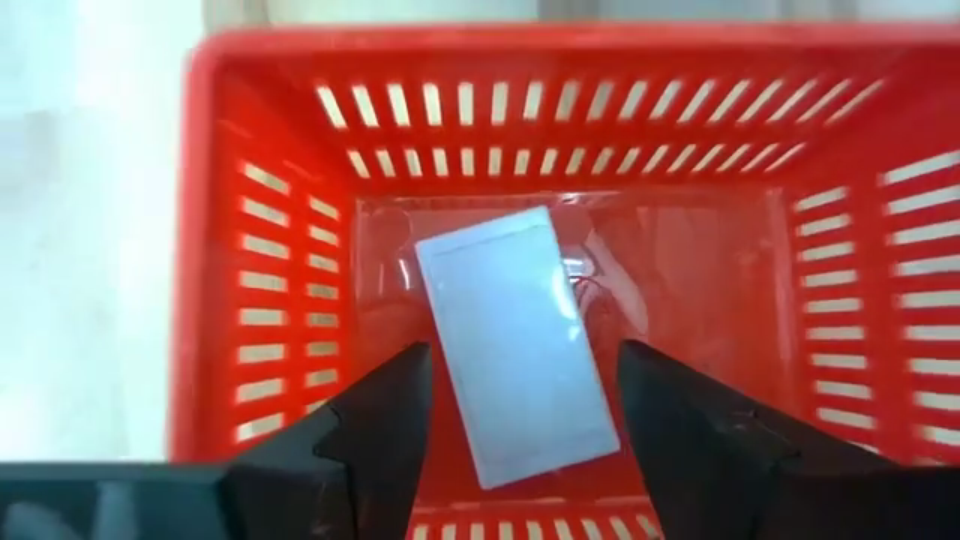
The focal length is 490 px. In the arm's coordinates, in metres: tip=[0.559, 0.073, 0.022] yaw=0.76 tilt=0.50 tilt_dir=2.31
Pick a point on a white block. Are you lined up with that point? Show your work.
White block: at (518, 353)
Going straight down, the gripper lands at: (529, 359)
Error right in the picture ≈ -0.003 m
Error up in the picture ≈ 0.001 m
Picture right, in the arm's axes = (cos(yaw), sin(yaw)) = (cos(0.76), sin(0.76)) = (0.725, 0.689)
Picture up, in the arm's axes = (-sin(yaw), cos(yaw)) = (-0.689, 0.725)
Move = error right · picture right + error up · picture up = -0.003 · (0.725, 0.689) + 0.001 · (-0.689, 0.725) = (-0.003, -0.001) m
Goal = tip + move = (0.559, 0.073) + (-0.003, -0.001) = (0.556, 0.072) m
Distance to move = √((-0.003)² + (-0.001)²) = 0.003 m
Lined up (within 0.02 m)? 0.003 < 0.02, so yes
